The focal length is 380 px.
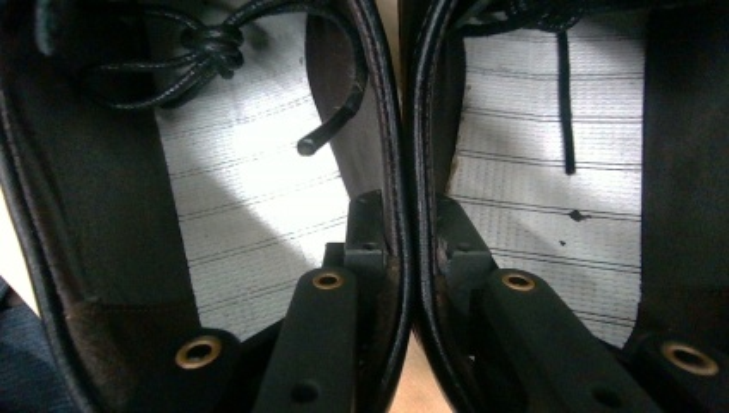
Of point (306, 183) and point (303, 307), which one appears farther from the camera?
point (306, 183)

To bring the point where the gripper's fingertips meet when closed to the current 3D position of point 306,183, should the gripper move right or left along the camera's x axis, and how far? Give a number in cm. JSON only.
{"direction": "left", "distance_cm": 3.3}

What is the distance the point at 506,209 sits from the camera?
16.1 cm

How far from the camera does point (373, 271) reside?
0.253ft

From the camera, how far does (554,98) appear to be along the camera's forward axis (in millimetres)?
161

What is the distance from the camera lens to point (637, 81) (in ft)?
0.509

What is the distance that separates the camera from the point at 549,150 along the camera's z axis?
0.160 m

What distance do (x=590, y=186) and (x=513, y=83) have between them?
5.5 cm

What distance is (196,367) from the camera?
0.052 metres

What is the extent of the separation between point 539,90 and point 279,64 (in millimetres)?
112

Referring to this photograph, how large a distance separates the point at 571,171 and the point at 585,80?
0.040m

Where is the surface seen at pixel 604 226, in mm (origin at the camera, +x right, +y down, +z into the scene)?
(100, 8, 155)

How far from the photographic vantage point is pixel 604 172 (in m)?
0.156

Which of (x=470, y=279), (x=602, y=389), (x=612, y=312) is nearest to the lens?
(x=602, y=389)

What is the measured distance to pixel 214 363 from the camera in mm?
53

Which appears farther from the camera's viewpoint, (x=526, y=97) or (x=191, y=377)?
(x=526, y=97)

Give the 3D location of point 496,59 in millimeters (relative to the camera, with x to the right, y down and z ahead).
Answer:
(58, -64, 163)

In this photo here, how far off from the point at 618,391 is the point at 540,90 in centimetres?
14.4

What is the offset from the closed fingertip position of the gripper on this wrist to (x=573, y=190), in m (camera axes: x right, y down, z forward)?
(0.080, -0.013, 0.046)

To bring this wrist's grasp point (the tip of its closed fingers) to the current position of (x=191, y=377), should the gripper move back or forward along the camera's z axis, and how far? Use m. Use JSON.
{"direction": "back", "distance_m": 0.062}

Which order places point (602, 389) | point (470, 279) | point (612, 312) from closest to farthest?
point (602, 389) → point (470, 279) → point (612, 312)

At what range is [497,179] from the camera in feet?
0.531

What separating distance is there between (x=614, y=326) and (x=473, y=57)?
0.415ft

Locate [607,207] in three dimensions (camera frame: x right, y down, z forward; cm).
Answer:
(10.2, 0.1, 15.5)

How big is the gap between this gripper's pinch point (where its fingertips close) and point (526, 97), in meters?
0.096

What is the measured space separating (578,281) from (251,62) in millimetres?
165

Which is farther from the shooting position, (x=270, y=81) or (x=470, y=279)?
(x=270, y=81)
